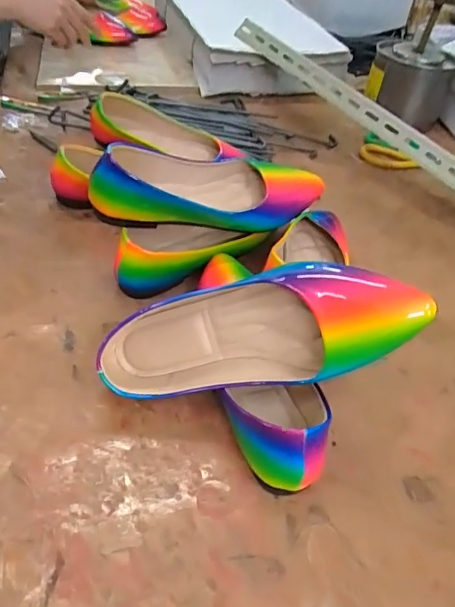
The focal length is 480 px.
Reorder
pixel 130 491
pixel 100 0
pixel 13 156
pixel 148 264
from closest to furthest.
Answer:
pixel 130 491
pixel 148 264
pixel 13 156
pixel 100 0

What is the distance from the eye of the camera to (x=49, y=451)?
0.371 m

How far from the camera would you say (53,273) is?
51.0 centimetres

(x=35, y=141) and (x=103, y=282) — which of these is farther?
(x=35, y=141)

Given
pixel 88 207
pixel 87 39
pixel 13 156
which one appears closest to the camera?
pixel 88 207

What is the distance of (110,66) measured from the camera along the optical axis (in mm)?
921

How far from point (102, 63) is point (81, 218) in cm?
51.0

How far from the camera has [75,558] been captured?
31.7cm

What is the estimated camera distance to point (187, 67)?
94.3 centimetres

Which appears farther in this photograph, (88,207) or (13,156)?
(13,156)

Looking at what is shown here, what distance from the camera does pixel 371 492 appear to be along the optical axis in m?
0.367

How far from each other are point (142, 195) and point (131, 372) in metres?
0.164

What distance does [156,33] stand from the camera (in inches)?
40.34

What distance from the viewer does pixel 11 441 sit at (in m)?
0.370

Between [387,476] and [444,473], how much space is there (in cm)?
4.8

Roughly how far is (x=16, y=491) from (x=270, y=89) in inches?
29.92

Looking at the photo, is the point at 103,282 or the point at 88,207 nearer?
the point at 103,282

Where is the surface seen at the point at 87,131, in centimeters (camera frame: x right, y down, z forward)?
(-21.0, -25.9, 72.1)

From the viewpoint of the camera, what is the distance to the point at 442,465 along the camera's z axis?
38.8 cm

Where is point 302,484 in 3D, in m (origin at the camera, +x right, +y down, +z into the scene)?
(0.053, 0.128, 0.339)

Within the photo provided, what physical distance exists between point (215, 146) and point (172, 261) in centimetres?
29.3

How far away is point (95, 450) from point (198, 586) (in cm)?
12.7

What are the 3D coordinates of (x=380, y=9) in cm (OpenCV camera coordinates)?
(38.0, -73.1, 119.1)
